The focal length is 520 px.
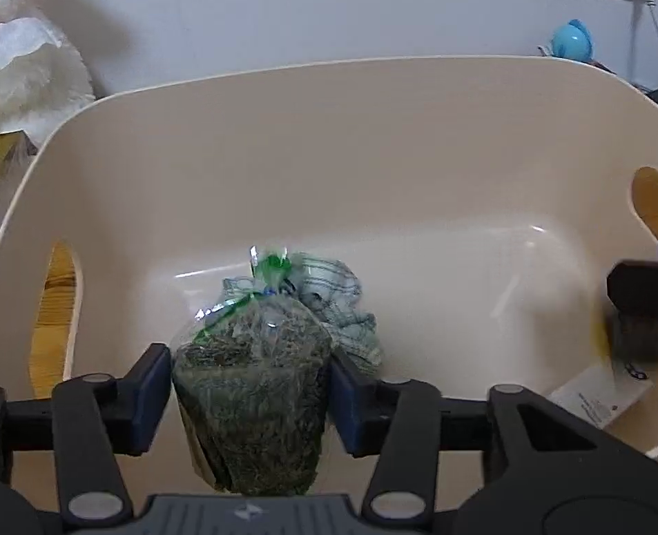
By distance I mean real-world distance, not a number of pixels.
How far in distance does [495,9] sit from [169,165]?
1.386 ft

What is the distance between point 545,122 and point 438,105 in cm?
7.0

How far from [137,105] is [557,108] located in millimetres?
225

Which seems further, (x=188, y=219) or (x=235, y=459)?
(x=188, y=219)

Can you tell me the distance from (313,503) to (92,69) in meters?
0.469

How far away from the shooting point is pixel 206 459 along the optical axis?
13.1 centimetres

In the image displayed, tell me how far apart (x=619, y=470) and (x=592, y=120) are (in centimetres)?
24.7

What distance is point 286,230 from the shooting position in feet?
0.937

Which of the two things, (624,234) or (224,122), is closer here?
(224,122)

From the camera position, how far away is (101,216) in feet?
0.749

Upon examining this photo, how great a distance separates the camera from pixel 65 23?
0.380 metres

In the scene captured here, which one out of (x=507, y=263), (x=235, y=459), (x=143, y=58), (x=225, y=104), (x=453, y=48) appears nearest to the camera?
(x=235, y=459)

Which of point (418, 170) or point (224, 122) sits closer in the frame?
point (224, 122)

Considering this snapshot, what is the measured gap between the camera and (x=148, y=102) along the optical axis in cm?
21.7

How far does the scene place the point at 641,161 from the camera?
0.236m

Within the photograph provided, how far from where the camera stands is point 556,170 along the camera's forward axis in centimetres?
28.9

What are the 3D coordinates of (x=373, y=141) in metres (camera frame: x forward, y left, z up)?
(0.261, -0.024, 0.065)

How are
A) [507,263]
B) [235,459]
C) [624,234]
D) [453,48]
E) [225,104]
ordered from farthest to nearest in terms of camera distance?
1. [453,48]
2. [507,263]
3. [624,234]
4. [225,104]
5. [235,459]

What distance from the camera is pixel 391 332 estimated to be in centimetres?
26.6

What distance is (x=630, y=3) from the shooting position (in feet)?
1.691

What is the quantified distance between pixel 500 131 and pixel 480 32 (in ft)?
0.976

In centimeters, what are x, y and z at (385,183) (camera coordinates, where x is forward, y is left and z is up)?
(28.1, -3.2, 4.6)

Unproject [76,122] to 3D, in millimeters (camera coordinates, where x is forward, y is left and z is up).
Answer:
(201, 109, 63)
